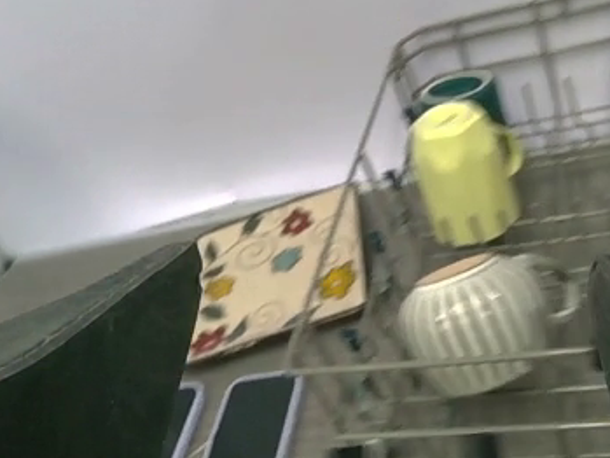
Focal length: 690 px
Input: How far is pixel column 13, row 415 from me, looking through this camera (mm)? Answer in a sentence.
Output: In this image, the depth of pixel column 13, row 415 is roughly 87 millimetres.
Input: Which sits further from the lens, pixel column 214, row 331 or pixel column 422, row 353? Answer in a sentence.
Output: Measured from the camera, the farther of pixel column 422, row 353 and pixel column 214, row 331 is pixel column 214, row 331.
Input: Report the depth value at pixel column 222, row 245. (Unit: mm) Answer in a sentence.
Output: The distance between the lens and pixel column 222, row 245 is 823 millimetres.
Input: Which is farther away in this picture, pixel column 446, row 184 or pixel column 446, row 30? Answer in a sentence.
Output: When pixel column 446, row 184 and pixel column 446, row 30 are compared by camera distance, the farther is pixel column 446, row 30.
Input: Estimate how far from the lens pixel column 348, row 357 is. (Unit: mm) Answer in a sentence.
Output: The camera sees pixel column 348, row 357 at a depth of 626 millimetres.
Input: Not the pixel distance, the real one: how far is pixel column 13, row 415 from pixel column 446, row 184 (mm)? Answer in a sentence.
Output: As the crow flies, pixel column 13, row 415 to pixel column 446, row 184 is 512 millimetres.
